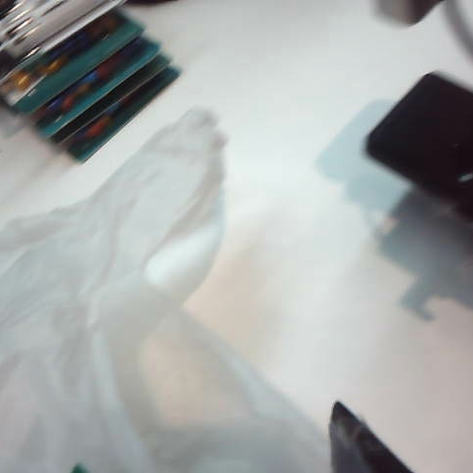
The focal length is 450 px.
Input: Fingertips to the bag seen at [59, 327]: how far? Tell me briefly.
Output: Approximately 0.078 meters.
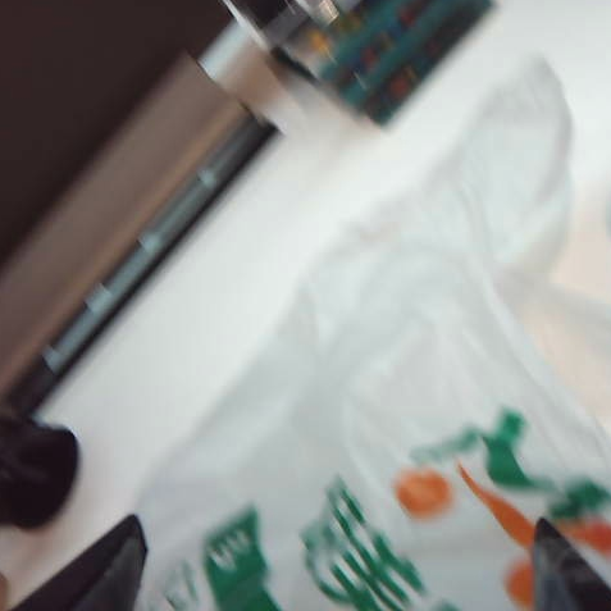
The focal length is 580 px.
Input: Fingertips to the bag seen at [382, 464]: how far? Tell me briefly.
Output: Approximately 0.241 meters.
